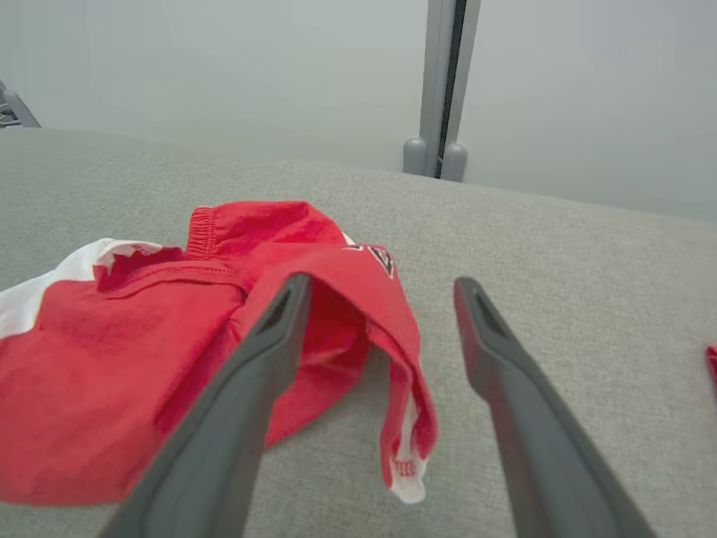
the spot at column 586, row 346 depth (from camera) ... 22cm
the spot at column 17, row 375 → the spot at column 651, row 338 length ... 37cm
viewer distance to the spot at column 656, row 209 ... 55cm
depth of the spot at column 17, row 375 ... 19cm
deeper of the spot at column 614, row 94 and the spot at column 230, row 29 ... the spot at column 230, row 29
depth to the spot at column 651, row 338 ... 22cm
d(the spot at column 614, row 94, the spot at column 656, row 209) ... 22cm
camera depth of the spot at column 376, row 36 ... 52cm
